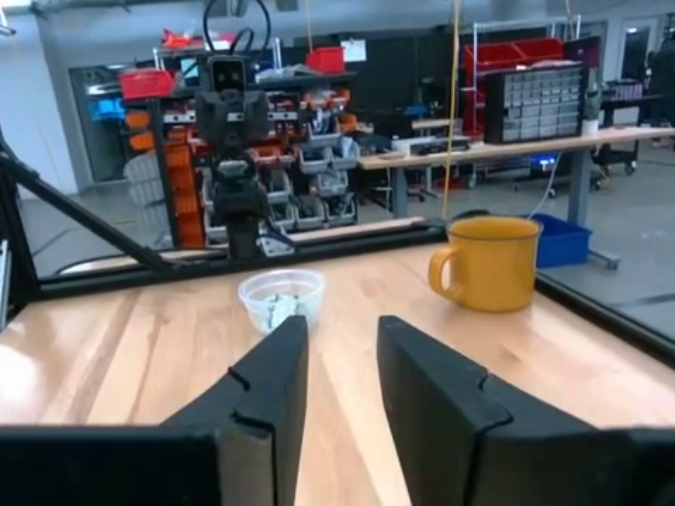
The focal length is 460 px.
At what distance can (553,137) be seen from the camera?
2.652 meters

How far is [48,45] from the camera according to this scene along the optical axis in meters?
4.569

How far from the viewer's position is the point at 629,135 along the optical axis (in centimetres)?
261.4

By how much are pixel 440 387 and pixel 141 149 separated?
270.9cm

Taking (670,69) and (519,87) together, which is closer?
(519,87)

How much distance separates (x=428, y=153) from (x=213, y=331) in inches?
82.67

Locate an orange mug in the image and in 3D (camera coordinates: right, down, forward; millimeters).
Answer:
[491,260], at (174, 9, 536)

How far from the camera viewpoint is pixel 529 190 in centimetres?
444.3

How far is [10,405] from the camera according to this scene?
0.426m

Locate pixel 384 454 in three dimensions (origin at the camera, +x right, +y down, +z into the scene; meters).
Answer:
(0.035, 0.155, 0.352)

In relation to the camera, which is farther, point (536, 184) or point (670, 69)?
point (670, 69)

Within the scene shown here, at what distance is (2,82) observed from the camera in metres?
4.505

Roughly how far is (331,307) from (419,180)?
406.3 centimetres

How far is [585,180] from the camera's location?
2948 millimetres

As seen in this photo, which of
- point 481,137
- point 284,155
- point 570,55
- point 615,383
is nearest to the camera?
point 615,383

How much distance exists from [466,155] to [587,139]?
733 millimetres

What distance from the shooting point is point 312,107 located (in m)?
2.225

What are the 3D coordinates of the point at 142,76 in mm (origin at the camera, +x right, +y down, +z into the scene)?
(-1017, -920, 2276)
